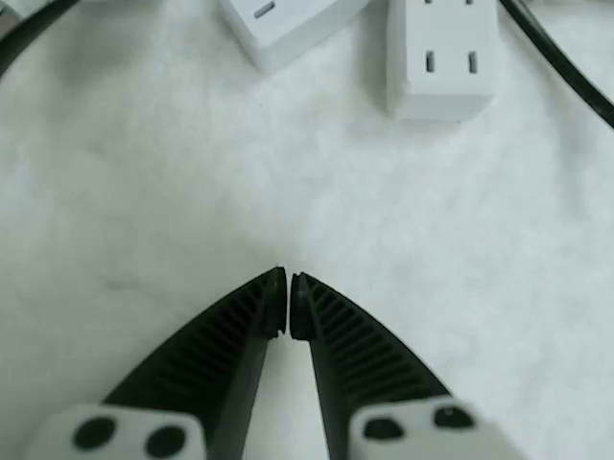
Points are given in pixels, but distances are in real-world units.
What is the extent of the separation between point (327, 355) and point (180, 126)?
11.3 centimetres

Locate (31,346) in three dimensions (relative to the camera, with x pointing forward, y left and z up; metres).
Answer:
(0.165, 0.102, -0.047)

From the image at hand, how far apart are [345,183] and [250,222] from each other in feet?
0.13

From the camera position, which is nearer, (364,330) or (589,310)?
(364,330)

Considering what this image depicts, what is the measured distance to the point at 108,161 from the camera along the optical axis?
170 mm

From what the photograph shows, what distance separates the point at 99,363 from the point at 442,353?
0.13 m

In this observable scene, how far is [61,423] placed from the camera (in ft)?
0.24

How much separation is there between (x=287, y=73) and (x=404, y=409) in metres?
0.14

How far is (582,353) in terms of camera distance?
161mm

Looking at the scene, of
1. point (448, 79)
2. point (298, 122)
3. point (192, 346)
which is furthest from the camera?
point (298, 122)

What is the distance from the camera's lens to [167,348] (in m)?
0.10

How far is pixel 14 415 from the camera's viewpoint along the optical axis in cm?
16.3

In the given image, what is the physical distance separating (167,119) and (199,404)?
12.2cm

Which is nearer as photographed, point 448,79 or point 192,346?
point 192,346

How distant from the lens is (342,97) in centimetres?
17.3

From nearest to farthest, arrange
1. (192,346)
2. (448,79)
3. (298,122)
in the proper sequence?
(192,346) → (448,79) → (298,122)

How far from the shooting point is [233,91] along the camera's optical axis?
0.17 m

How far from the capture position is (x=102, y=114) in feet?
0.56

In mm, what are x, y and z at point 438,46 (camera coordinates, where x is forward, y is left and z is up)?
(151, -47, 61)

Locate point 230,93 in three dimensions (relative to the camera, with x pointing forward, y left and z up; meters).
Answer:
(0.173, 0.028, 0.052)

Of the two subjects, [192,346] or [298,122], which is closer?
[192,346]

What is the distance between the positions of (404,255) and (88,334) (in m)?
0.12

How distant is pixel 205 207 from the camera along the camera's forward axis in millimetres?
169
